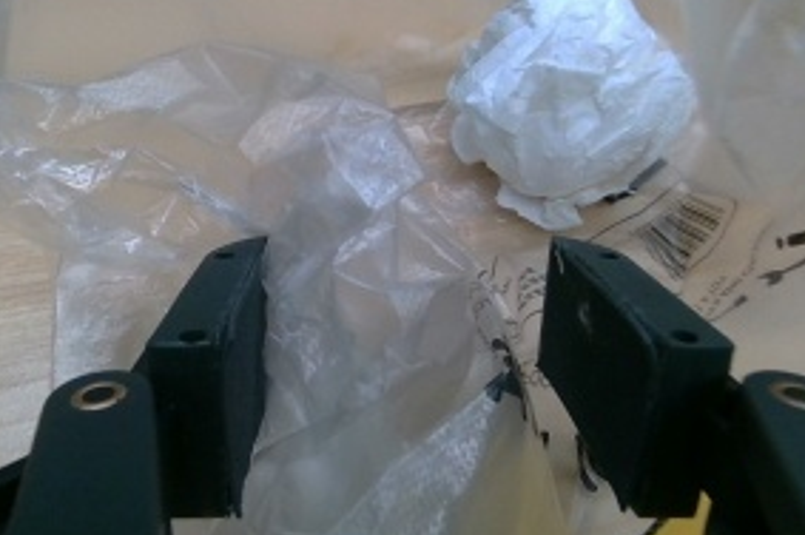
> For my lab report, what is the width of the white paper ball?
2 inches
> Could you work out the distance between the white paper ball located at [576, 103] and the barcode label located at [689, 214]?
2 inches
